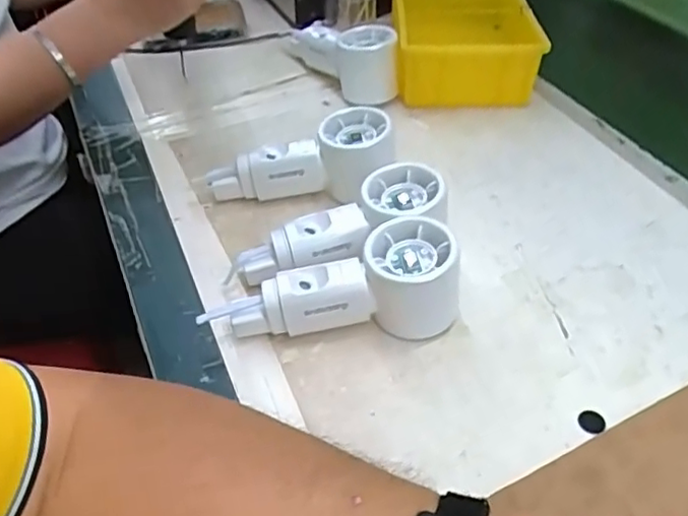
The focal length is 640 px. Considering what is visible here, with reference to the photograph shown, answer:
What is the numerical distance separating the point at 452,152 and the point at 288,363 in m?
0.28

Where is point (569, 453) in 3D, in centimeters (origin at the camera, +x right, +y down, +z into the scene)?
(12.4, 10.8, 35.2)

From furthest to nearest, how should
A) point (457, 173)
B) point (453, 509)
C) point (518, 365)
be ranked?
point (457, 173)
point (518, 365)
point (453, 509)

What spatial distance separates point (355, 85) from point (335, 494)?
44.6 centimetres

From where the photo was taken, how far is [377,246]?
1.310 ft

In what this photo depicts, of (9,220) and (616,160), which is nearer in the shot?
(616,160)

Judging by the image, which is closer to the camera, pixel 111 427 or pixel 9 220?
pixel 111 427

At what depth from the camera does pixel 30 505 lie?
0.854 ft

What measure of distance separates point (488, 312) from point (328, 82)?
32.8 cm

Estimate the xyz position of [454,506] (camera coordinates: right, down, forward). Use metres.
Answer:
(0.048, 0.108, 0.277)

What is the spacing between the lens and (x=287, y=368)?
40.0 centimetres

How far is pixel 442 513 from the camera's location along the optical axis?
27.0 centimetres

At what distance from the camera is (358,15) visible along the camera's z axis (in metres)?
0.72

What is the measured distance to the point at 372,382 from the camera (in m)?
0.39

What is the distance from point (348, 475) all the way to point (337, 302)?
0.13 meters

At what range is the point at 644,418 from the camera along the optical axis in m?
0.36

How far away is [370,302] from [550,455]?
0.14 meters

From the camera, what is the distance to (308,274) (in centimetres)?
40.4

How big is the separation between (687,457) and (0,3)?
0.75 metres

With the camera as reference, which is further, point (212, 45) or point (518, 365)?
point (212, 45)

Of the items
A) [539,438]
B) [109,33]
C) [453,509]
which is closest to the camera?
[453,509]

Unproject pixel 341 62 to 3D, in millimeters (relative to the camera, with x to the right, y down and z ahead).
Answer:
(-2, -189, 617)

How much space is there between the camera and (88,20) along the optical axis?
0.64m
